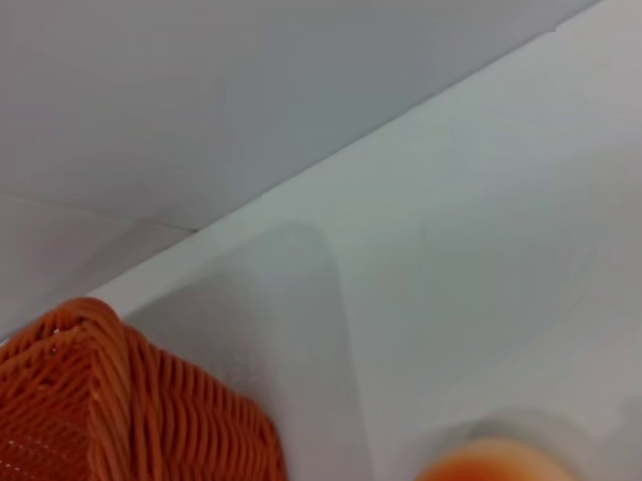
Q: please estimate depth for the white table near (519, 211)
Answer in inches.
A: 9.1 in
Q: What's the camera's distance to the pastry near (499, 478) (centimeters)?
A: 20.9 cm
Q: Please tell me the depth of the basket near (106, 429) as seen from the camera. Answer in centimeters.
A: 20.8 cm
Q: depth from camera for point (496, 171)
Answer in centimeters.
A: 24.1 cm
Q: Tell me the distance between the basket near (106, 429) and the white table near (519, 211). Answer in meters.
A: 0.147 m
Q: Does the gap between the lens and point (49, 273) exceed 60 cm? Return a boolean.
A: False
